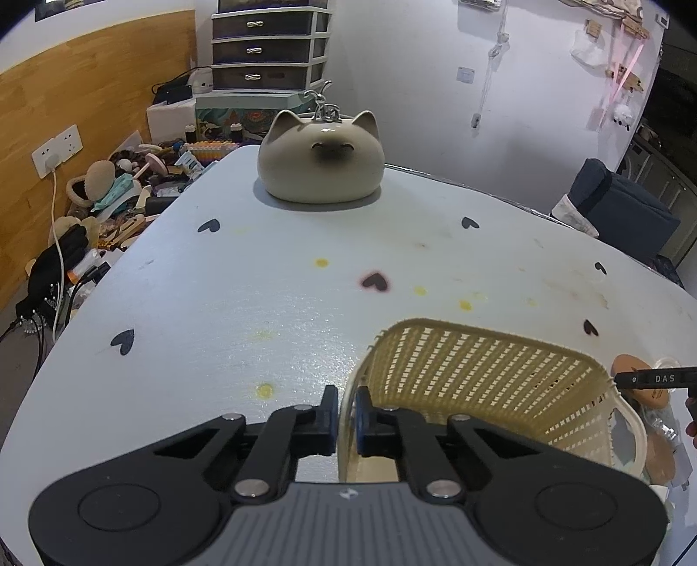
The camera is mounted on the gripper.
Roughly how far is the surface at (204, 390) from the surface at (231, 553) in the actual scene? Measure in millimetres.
Around 233 millimetres, point to point.
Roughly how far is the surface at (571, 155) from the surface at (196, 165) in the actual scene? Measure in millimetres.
Around 1271 millimetres, point to point.
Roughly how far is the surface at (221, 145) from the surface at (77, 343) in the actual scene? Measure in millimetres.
Around 777 millimetres, point to point.
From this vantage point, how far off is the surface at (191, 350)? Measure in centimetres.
Around 27.1 centimetres.
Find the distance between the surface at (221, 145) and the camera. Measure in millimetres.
I'd estimate 809 millimetres.
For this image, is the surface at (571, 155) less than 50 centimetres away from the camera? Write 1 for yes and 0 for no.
0
